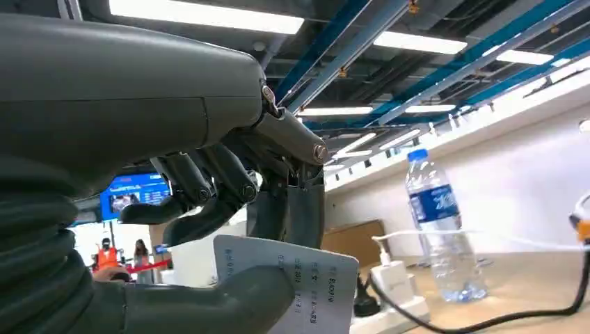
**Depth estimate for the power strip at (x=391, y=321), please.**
37 cm

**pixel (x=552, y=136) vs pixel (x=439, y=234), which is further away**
pixel (x=552, y=136)

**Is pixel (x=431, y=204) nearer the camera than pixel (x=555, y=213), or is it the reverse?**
pixel (x=431, y=204)

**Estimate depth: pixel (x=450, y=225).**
43 cm

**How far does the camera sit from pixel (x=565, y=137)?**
51 cm

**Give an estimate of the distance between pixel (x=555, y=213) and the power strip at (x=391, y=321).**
41 cm

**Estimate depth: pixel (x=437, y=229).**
44 cm

